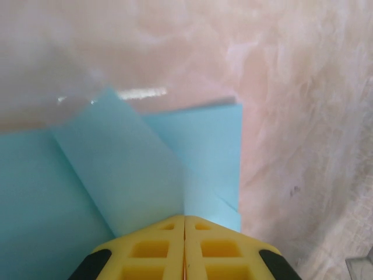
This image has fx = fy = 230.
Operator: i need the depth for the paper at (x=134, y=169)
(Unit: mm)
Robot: Approx. 76 millimeters.
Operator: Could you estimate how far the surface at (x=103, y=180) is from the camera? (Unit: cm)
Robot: Approx. 7.0 centimeters.
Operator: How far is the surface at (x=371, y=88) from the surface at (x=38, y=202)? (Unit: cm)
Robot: Approx. 27.9 centimeters.
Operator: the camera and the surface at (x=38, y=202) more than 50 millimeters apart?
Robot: Yes.
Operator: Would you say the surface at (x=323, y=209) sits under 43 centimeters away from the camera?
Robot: Yes.
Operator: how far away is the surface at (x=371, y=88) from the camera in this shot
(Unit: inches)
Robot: Approx. 8.6 inches.
